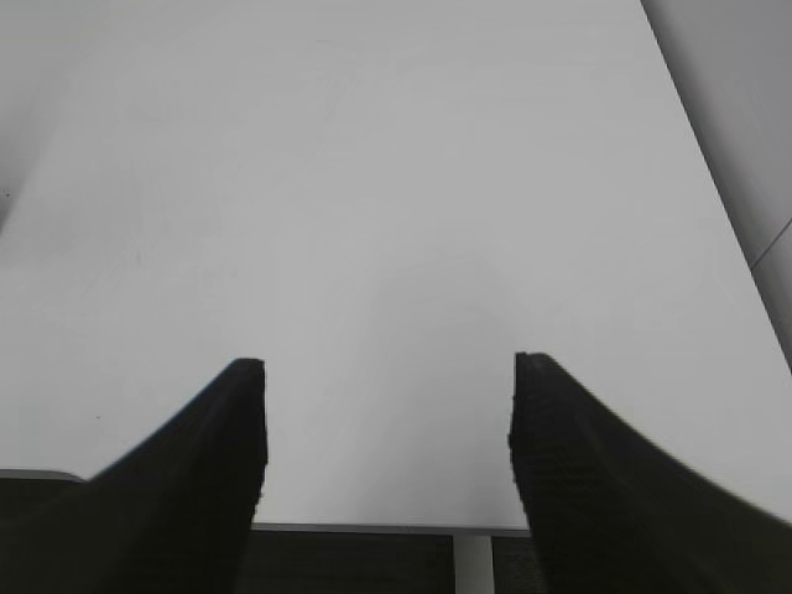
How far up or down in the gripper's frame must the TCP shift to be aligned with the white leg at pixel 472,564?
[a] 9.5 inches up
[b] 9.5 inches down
[b] 9.5 inches down
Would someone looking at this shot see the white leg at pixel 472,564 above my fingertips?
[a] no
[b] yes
[a] no
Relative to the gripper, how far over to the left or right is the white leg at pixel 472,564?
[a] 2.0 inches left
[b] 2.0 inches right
[b] 2.0 inches right
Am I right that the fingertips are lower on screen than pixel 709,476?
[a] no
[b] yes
[a] no
